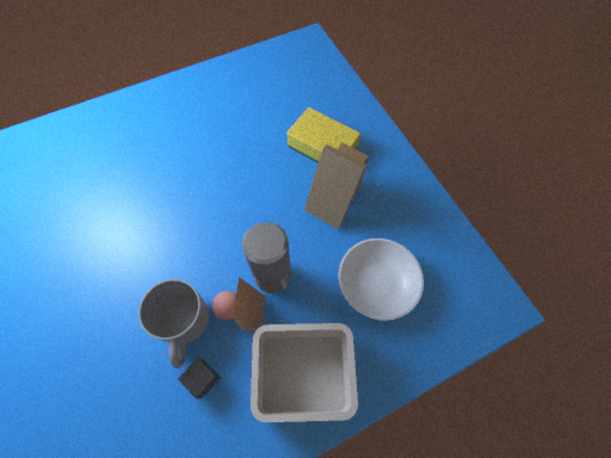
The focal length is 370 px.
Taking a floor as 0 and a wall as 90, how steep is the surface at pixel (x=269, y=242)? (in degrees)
0 deg.
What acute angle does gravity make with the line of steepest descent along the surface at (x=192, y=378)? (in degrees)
90 deg.
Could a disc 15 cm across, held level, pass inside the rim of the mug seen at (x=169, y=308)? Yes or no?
No.
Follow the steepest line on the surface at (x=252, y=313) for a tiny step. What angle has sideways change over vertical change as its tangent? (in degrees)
16 deg.
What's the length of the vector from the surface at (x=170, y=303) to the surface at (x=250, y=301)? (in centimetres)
13 cm.
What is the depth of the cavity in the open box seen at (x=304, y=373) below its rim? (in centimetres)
6 cm.
